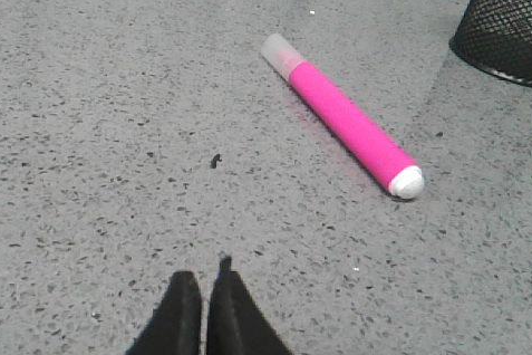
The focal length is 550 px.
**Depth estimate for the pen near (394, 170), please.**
Approx. 23 cm

